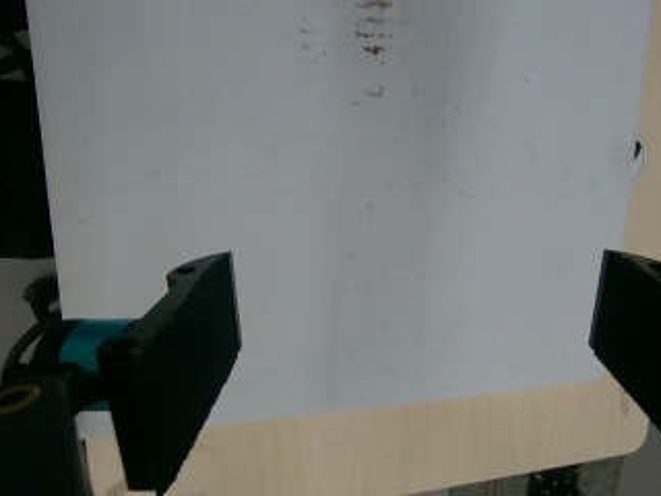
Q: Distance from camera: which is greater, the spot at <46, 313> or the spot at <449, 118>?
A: spot at <46, 313>
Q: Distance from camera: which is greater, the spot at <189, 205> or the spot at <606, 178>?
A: spot at <606, 178>
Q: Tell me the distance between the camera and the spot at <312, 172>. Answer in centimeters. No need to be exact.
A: 36
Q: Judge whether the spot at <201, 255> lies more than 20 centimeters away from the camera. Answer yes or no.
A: Yes
